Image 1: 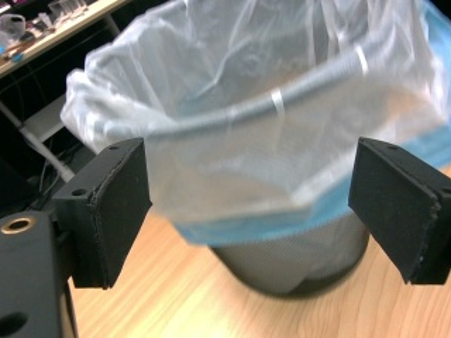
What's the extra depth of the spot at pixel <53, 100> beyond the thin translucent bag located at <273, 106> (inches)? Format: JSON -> {"value_in": 66}
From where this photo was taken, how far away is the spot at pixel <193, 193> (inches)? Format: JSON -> {"value_in": 7}
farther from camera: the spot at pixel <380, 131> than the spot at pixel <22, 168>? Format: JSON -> {"value": false}
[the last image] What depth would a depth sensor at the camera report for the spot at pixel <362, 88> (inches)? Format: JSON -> {"value_in": 5}
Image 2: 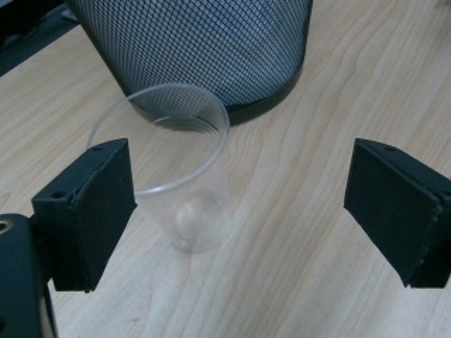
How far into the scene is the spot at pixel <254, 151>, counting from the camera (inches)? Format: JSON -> {"value_in": 10}
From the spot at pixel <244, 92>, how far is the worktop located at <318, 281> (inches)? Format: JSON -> {"value_in": 6}
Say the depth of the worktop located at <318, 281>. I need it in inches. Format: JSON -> {"value_in": 7}
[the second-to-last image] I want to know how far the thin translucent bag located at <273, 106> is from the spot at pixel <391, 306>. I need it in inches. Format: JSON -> {"value_in": 11}
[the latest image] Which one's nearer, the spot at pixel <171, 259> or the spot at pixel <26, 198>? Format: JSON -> {"value": "spot at pixel <171, 259>"}
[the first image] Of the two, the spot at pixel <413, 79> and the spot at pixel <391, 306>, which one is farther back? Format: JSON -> {"value": "spot at pixel <391, 306>"}
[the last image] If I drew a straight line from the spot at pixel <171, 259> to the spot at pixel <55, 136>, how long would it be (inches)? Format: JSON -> {"value_in": 7}
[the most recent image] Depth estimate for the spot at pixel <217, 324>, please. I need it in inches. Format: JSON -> {"value_in": 7}
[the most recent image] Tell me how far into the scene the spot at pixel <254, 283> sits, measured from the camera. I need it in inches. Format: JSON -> {"value_in": 7}
